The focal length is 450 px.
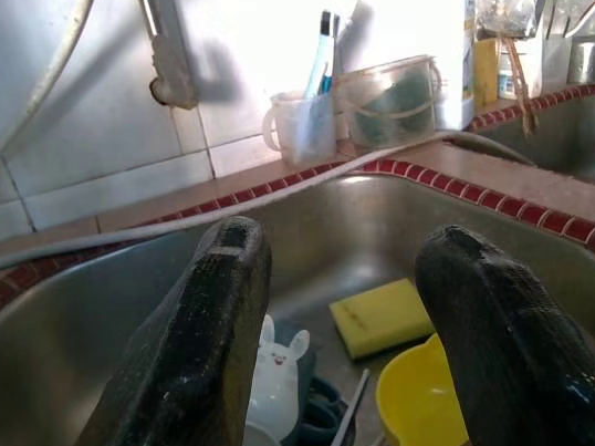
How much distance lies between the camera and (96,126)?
0.46 m

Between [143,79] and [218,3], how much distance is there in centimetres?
11.4

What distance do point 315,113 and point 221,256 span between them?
435mm

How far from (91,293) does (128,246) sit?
0.171 feet

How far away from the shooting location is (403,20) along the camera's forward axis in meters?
0.55

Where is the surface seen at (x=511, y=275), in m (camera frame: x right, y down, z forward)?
(0.037, 0.009, 0.075)

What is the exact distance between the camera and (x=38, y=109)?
408 mm

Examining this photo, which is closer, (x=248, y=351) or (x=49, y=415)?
(x=248, y=351)

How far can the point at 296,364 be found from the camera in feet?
1.26

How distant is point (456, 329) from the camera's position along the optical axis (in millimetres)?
87

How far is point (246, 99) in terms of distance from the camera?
1.706 feet

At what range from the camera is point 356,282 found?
53.2 cm

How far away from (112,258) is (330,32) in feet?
1.00

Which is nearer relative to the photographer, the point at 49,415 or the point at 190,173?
the point at 49,415

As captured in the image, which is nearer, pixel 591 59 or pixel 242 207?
pixel 242 207

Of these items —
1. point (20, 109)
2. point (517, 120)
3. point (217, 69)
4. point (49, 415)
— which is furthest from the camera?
point (517, 120)

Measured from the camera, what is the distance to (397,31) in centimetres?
56.5

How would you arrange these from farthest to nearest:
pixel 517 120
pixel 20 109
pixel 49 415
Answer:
pixel 517 120 → pixel 20 109 → pixel 49 415

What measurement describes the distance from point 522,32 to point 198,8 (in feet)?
1.43

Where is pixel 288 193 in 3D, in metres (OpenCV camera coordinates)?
(-0.010, -0.032, 0.473)

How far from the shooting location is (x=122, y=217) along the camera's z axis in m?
0.47

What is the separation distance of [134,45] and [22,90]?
110 millimetres

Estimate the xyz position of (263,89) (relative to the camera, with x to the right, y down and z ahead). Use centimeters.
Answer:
(-4.0, -15.9, 52.6)
